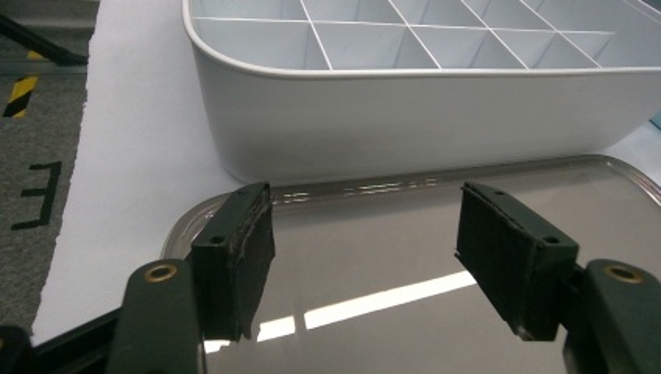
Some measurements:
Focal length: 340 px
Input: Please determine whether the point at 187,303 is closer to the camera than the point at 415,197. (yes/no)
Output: yes
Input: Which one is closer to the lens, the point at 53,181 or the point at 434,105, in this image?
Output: Between the point at 53,181 and the point at 434,105, the one that comes first in depth is the point at 434,105.
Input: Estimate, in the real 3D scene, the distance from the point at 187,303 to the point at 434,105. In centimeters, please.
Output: In the real scene, the point at 187,303 and the point at 434,105 are separated by 13.3 cm, point to point.
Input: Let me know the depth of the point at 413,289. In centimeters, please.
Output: Along the camera's viewing axis, the point at 413,289 is 16.2 cm out.
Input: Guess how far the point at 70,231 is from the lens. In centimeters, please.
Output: The camera sees the point at 70,231 at a depth of 15.1 cm.
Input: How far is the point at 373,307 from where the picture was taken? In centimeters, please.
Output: The distance from the camera to the point at 373,307 is 15.3 cm.
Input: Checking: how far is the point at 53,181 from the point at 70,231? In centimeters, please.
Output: The 3D distance between the point at 53,181 and the point at 70,231 comes to 91.7 cm.
